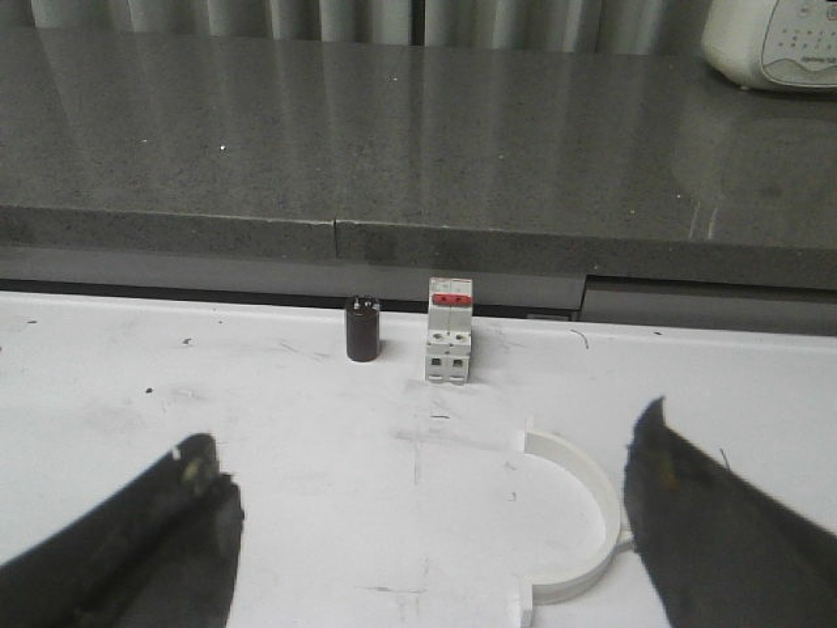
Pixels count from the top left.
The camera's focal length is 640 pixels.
How far are the pincers' tips from the breaker in cm? Leave out the unit.
40.1
